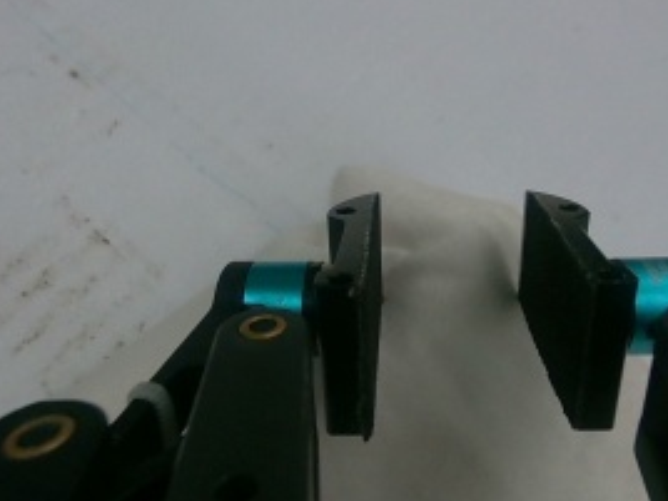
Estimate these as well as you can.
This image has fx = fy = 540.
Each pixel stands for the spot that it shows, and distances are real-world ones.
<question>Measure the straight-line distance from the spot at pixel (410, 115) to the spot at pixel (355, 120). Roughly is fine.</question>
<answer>2 centimetres.</answer>
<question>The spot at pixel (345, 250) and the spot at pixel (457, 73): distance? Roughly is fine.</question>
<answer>14 centimetres.</answer>
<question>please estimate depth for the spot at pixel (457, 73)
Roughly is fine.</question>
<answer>20 centimetres.</answer>
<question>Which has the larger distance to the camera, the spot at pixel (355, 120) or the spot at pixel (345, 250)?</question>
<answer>The spot at pixel (355, 120).</answer>
